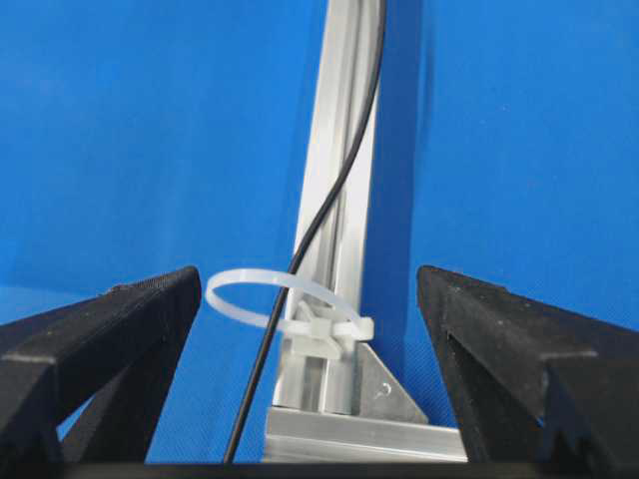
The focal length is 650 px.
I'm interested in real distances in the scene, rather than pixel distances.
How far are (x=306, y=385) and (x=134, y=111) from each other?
6.92 inches

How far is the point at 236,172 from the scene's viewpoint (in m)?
0.319

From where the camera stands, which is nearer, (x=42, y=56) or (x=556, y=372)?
(x=556, y=372)

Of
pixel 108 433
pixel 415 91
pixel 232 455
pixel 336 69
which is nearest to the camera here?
pixel 108 433

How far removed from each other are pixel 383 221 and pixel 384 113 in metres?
0.064

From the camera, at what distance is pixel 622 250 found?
304 millimetres

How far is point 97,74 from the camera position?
1.134 feet

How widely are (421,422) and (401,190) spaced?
118mm

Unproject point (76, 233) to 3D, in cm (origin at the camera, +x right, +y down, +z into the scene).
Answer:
(-11.2, -0.7, 30.3)

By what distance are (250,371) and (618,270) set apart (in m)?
0.174

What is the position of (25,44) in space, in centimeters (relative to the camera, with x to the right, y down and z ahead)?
(-15.9, -11.2, 35.4)

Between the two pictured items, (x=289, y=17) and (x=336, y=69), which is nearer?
(x=336, y=69)

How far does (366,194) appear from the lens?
0.282 m

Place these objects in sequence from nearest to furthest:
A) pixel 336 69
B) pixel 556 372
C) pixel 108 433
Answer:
pixel 556 372
pixel 108 433
pixel 336 69

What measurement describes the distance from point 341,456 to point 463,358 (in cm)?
12.1

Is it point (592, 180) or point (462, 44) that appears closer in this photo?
point (592, 180)

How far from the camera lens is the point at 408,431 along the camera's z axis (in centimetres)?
23.9

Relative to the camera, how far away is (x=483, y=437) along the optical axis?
118mm

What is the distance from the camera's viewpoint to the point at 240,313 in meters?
0.241

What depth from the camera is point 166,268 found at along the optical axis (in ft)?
0.969

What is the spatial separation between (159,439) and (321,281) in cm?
9.2

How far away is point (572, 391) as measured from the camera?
0.253 feet

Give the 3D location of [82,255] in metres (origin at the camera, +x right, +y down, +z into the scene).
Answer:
(-0.107, 0.003, 0.298)
